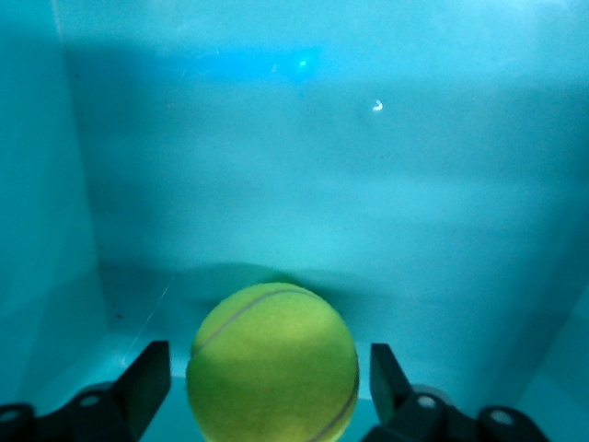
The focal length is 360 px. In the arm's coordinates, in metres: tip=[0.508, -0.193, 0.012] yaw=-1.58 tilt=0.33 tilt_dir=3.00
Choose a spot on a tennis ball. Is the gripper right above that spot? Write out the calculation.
Tennis ball: at (273, 362)
Spot straight below the gripper: (275, 331)
Error right in the picture ≈ 0.004 m
Error up in the picture ≈ 0.023 m (measured parallel to the ground, though from here the point appears below the landing spot)
Picture right, in the arm's axes = (cos(yaw), sin(yaw)) = (cos(-1.58), sin(-1.58)) = (-0.009, -1.000)
Picture up, in the arm's axes = (-sin(yaw), cos(yaw)) = (1.000, -0.009)
Move = error right × picture right + error up × picture up = 0.004 × (-0.009, -1.000) + 0.023 × (1.000, -0.009) = (0.023, -0.004) m
Target = tip + move = (0.508, -0.193) + (0.023, -0.004) = (0.531, -0.197) m
Length of the move = √(0.023² + (-0.004)²) = 0.023 m
Lined up (within 0.02 m)? 0.023 ≥ 0.02, so no
